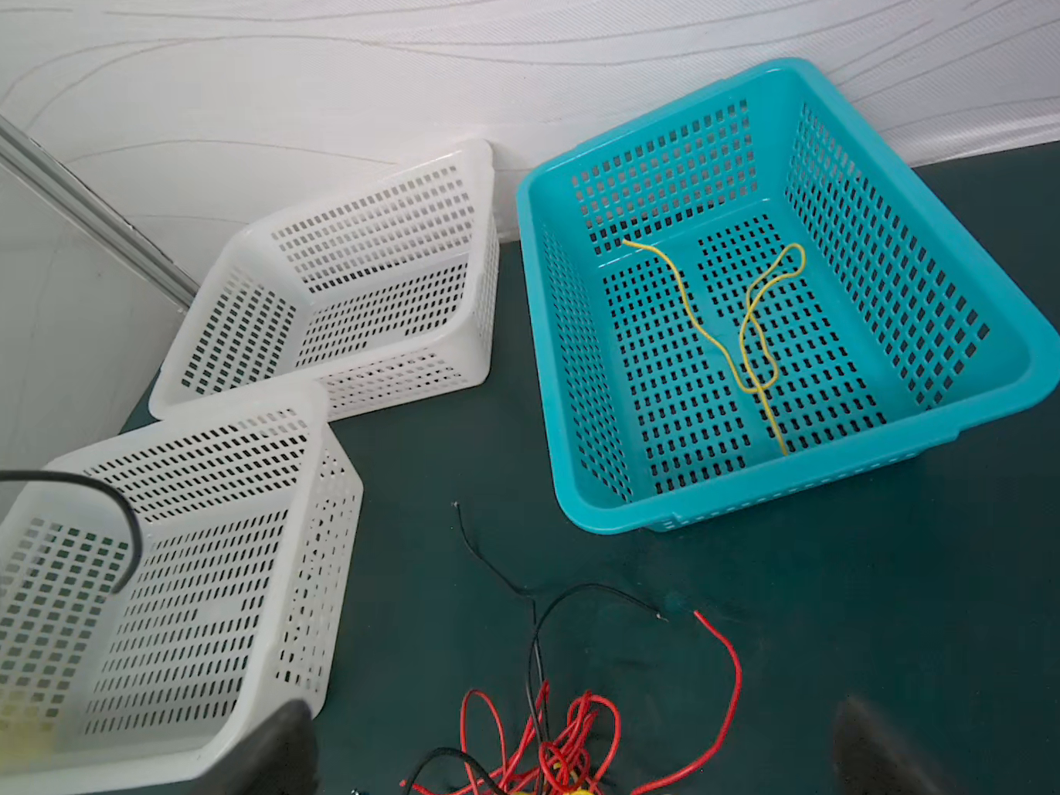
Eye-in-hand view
**Looking at the picture, what's the actual width of the teal basket at x=916, y=348?**
25.9cm

**Between the back white basket at x=350, y=293 and the teal basket at x=916, y=348, how far is it?**
60.6cm

**Distance of the teal basket at x=916, y=348 from the lens?**
33.9cm

